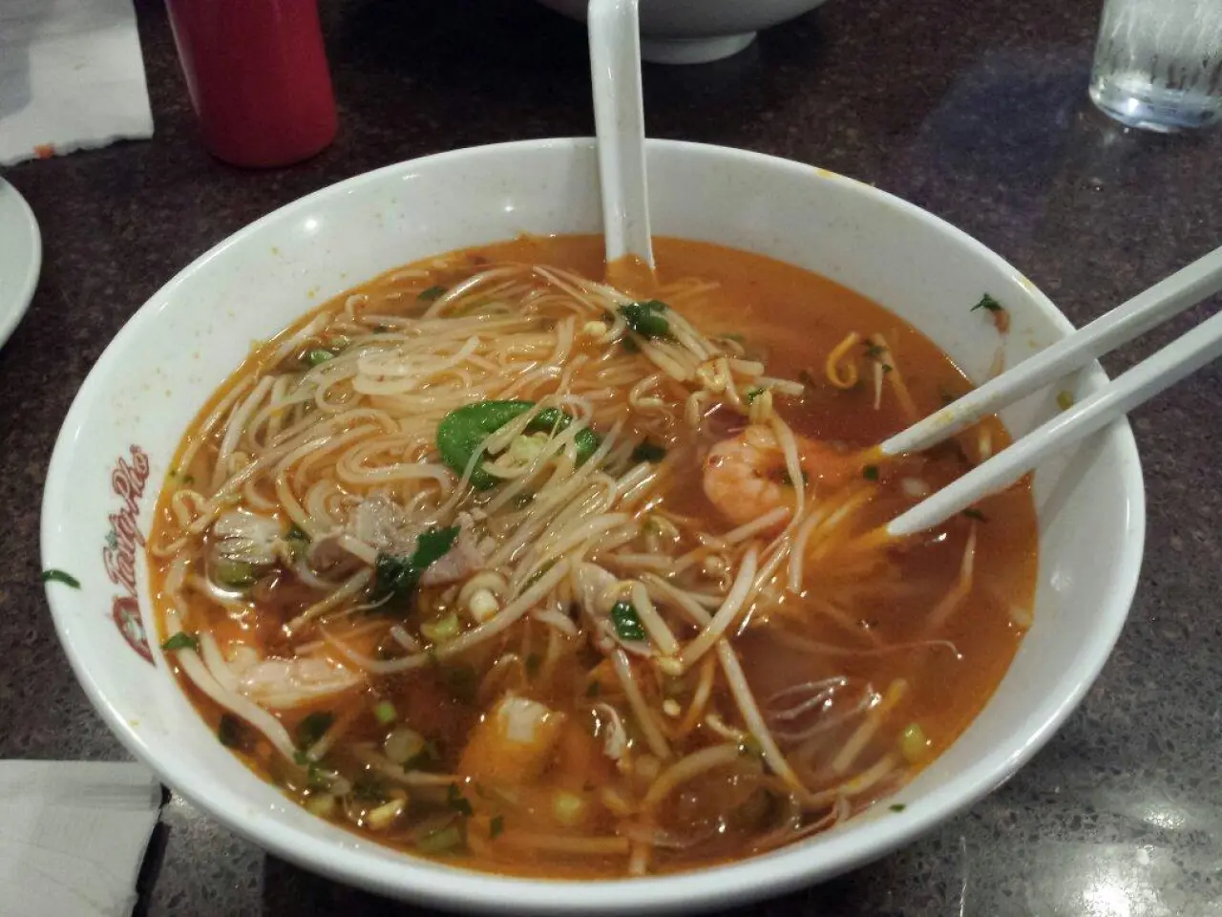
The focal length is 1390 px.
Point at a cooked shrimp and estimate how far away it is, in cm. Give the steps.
Location: (767, 472)
Edges: (704, 483), (855, 458)
Span in pixels = sqrt((855 - 704)^2 + (483 - 458)^2) = 153 px
Real span ≈ 3.3 cm
Distance = focal length * real span / span in pixels = 1390 * 3.3 / 153 = 30.0 cm
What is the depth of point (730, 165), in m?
0.331
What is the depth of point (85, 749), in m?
0.269
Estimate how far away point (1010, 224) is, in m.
0.389
